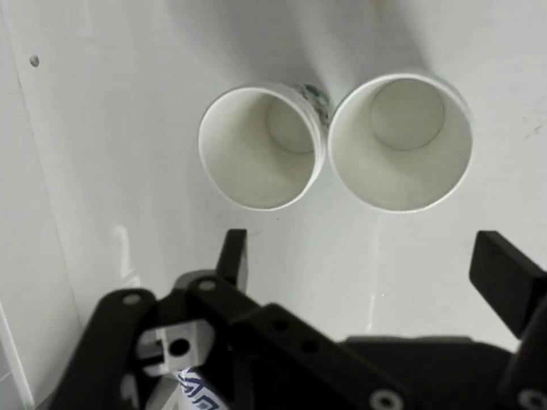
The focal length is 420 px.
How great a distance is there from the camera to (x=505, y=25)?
1.086ft

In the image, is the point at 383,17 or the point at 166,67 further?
the point at 166,67

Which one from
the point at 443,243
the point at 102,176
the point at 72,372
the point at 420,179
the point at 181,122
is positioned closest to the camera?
the point at 72,372

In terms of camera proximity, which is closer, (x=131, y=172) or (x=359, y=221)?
(x=359, y=221)

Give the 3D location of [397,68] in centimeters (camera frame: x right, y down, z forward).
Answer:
(10.9, -12.1, 36.7)

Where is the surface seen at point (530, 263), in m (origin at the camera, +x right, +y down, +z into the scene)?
(0.080, 0.018, 0.128)

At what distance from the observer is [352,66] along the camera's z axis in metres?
0.379

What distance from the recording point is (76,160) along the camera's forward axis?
0.528 m

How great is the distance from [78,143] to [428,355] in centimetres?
51.7

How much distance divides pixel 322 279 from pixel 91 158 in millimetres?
316

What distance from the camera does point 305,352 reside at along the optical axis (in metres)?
0.083

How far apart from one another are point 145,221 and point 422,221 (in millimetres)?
327

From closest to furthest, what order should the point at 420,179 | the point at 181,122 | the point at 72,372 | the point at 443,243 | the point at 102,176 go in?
1. the point at 72,372
2. the point at 420,179
3. the point at 443,243
4. the point at 181,122
5. the point at 102,176

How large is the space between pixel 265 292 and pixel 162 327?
1.308ft

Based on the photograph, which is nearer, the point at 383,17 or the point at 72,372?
the point at 72,372

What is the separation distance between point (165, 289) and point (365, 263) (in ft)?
0.884

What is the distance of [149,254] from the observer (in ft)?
1.773

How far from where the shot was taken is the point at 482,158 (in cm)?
37.0

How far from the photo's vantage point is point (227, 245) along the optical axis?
0.470ft

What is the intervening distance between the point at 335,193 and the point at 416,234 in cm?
8.9

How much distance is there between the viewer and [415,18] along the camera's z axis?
1.147 feet

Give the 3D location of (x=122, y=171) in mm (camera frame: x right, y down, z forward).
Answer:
(-183, -40, 508)

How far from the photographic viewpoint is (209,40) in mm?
415
